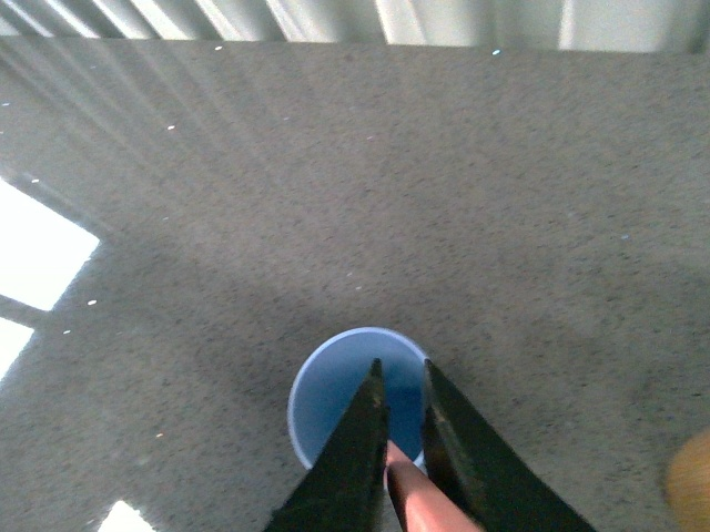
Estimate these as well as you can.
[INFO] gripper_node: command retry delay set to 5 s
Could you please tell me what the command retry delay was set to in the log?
It was 5 s.
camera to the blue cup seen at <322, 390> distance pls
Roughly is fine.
Approx. 25 centimeters.
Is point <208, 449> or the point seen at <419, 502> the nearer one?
The point seen at <419, 502>.
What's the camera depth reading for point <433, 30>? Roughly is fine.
Approx. 47 centimeters.
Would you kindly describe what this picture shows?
A dark gripper with a pinkish-red piece between its fingers is over a blue cup on a speckled grey surface, with a rounded tan object at the right edge and a pale ridged surface along the top.
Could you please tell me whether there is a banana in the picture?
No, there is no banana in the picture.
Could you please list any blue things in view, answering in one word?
Cup
